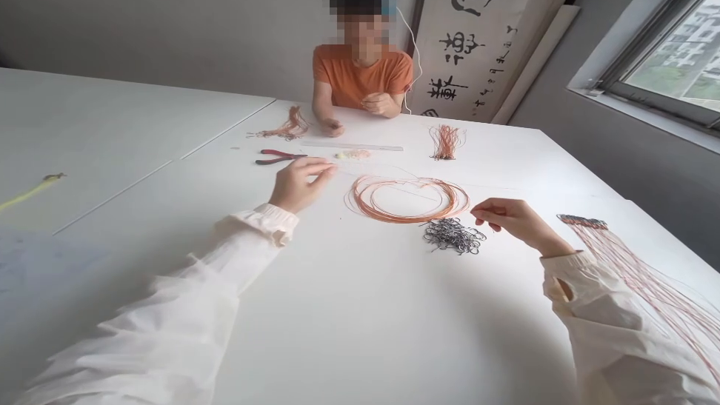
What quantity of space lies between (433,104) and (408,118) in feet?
3.232

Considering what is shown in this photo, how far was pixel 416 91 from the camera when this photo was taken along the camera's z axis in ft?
5.171

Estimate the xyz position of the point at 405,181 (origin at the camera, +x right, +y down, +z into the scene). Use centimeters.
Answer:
(11.9, -7.3, 58.6)

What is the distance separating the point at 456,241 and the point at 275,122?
77.3 cm

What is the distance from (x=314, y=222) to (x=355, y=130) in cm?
49.9

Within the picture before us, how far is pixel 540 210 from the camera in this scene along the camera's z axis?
54.7cm

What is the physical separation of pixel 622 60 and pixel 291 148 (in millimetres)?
1583

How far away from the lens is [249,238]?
332 mm

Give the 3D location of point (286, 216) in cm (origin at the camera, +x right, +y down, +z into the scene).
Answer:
(-9.9, 2.3, 35.2)

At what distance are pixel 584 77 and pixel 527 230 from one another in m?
1.392

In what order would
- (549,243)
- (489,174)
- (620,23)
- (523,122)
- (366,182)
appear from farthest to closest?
(523,122) → (620,23) → (489,174) → (366,182) → (549,243)

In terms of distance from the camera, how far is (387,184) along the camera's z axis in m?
0.571

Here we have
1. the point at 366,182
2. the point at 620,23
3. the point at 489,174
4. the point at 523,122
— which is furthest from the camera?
the point at 523,122

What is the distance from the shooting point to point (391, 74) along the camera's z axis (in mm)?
781

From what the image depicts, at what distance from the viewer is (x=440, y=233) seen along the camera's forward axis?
461 mm

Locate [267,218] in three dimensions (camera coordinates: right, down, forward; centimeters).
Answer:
(-11.9, 2.6, 34.2)

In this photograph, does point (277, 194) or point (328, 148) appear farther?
point (328, 148)

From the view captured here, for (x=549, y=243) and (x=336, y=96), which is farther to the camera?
(x=336, y=96)

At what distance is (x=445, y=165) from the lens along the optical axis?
0.665 meters

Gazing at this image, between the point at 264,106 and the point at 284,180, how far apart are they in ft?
2.450

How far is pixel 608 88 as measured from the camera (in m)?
0.956

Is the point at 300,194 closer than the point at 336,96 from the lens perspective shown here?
Yes

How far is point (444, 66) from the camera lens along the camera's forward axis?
137.8 centimetres
